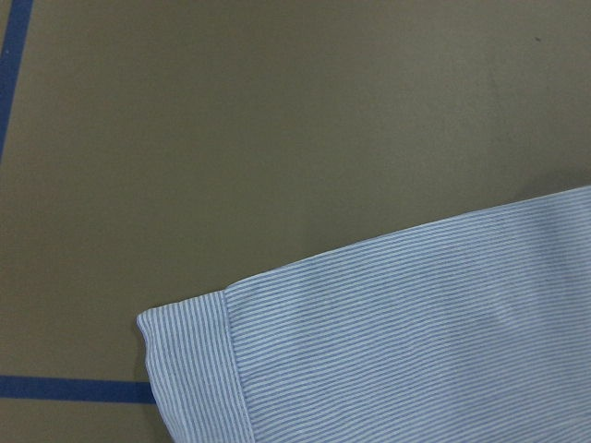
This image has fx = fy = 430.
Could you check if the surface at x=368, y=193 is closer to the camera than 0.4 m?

Yes

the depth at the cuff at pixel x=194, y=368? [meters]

0.21 m, roughly.

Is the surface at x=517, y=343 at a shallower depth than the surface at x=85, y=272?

No

